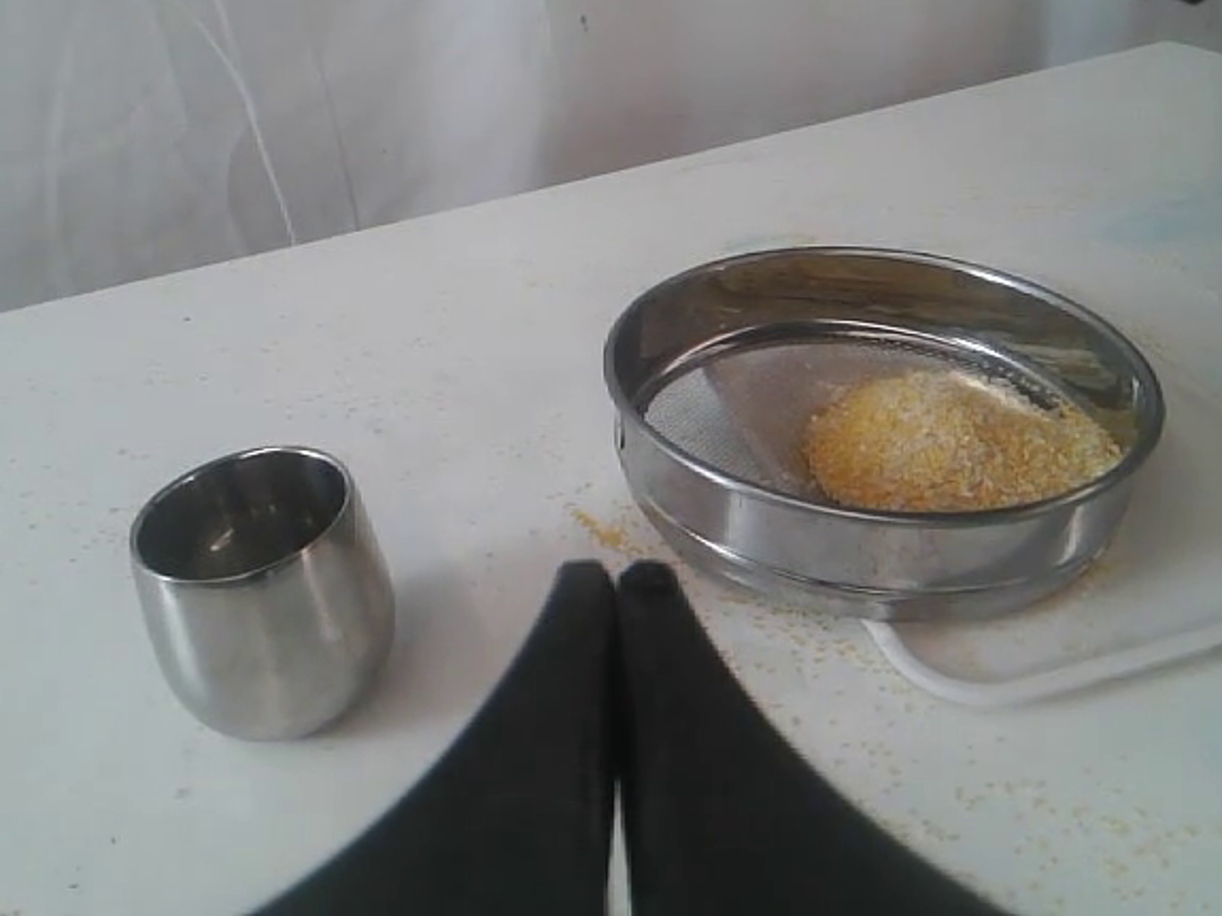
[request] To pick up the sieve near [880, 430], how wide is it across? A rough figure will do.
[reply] 7 in
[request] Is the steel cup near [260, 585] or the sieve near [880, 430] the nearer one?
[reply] the steel cup
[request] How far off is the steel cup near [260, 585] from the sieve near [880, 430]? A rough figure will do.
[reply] 10 in
